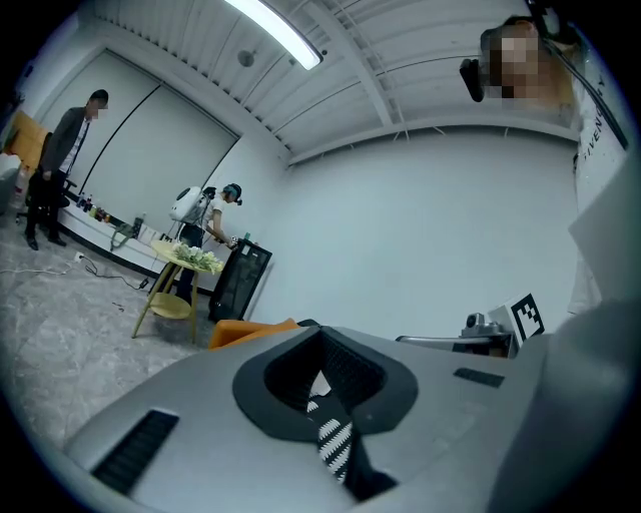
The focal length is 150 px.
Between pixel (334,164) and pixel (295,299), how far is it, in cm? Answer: 181.7 cm
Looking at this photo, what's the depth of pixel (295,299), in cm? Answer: 136.0 cm
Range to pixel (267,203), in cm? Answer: 250.5 cm
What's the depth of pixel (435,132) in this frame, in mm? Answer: 1135 mm
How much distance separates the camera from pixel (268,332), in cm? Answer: 70.7 cm
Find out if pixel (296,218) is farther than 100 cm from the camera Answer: yes
